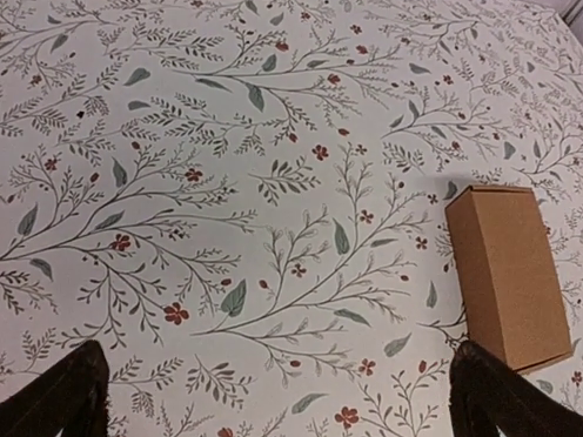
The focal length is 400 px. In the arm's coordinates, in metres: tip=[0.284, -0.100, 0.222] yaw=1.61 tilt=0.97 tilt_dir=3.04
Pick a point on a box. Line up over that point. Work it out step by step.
Box: pixel (510, 288)
Going straight down, the gripper lands at: (223, 373)
Gap right in the image ≈ 0.244 m
Gap up in the image ≈ 0.057 m
Image right, in the arm's axes = (cos(yaw), sin(yaw)) = (cos(1.61), sin(1.61)) = (-0.039, 0.999)
Image up, in the arm's axes = (-sin(yaw), cos(yaw)) = (-0.999, -0.039)
Move = gap right × image right + gap up × image up = 0.244 × (-0.039, 0.999) + 0.057 × (-0.999, -0.039) = (-0.066, 0.242) m
Target = tip + move = (0.284, -0.100) + (-0.066, 0.242) = (0.218, 0.142) m
Length of the move = √((-0.066)² + 0.242²) = 0.251 m
Lined up to begin with (within 0.02 m)? 0.251 ≥ 0.02, so no
